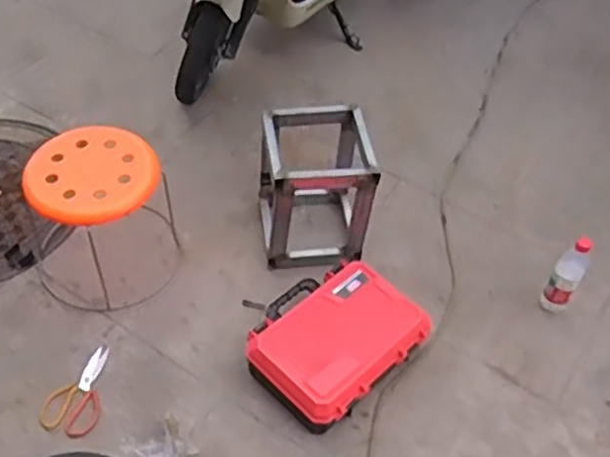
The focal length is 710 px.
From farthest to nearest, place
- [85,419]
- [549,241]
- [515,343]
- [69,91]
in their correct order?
[69,91] > [549,241] > [515,343] > [85,419]

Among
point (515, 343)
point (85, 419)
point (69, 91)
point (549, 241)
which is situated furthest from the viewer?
point (69, 91)

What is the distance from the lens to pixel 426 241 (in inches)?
73.15

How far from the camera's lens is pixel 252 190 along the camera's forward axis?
6.828 feet

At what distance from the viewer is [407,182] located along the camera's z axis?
6.411 feet

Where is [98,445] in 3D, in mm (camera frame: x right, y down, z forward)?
(-433, 455, 1476)

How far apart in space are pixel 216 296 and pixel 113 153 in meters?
0.427

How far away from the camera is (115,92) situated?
2071 mm

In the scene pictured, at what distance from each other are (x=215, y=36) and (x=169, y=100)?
0.251 metres

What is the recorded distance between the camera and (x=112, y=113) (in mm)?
2125

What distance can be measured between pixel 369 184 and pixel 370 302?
0.271 meters

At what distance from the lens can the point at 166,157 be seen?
2.065 m

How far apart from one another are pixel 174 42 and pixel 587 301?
1567mm

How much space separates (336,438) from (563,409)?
1.678ft

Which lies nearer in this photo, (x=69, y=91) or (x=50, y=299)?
(x=50, y=299)

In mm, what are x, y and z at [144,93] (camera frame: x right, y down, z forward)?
(-473, -397, 2074)

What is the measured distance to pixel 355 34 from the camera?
242.4 cm

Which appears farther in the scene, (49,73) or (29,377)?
(49,73)

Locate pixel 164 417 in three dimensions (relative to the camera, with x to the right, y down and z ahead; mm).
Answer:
(-306, 414, 1541)

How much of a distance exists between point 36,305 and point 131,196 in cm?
39.7

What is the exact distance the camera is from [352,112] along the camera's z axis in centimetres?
169.0

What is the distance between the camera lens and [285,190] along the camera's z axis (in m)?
1.573

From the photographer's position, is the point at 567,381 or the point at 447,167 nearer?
the point at 567,381
